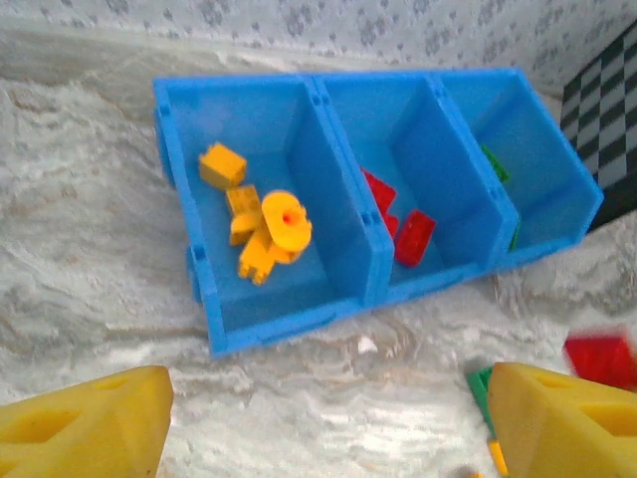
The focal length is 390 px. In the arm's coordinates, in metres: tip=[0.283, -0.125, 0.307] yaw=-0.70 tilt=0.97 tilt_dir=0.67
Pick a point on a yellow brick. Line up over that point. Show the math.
Yellow brick: at (222, 166)
Going straight down, the gripper lands at: (232, 430)
Error right in the image ≈ -0.043 m
Error up in the image ≈ 0.249 m
Image right, in the arm's axes = (cos(yaw), sin(yaw)) = (cos(-0.70), sin(-0.70)) = (0.765, -0.644)
Image up, in the arm's axes = (-sin(yaw), cos(yaw)) = (0.644, 0.765)
Move = error right × image right + error up × image up = -0.043 × (0.765, -0.644) + 0.249 × (0.644, 0.765) = (0.127, 0.218) m
Target = tip + move = (0.283, -0.125) + (0.127, 0.218) = (0.410, 0.093) m
Length of the move = √(0.127² + 0.218²) = 0.252 m
Already lined up (within 0.02 m)? 0.252 ≥ 0.02, so no
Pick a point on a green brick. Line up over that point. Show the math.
Green brick: at (479, 378)
Going straight down, the gripper lands at: (232, 430)
Error right in the image ≈ 0.245 m
Error up in the image ≈ 0.052 m
Image right, in the arm's axes = (cos(yaw), sin(yaw)) = (cos(-0.70), sin(-0.70)) = (0.765, -0.644)
Image up, in the arm's axes = (-sin(yaw), cos(yaw)) = (0.644, 0.765)
Move = error right × image right + error up × image up = 0.245 × (0.765, -0.644) + 0.052 × (0.644, 0.765) = (0.221, -0.118) m
Target = tip + move = (0.283, -0.125) + (0.221, -0.118) = (0.504, -0.243) m
Length of the move = √(0.221² + (-0.118)²) = 0.251 m
Already lined up (within 0.02 m)? 0.251 ≥ 0.02, so no
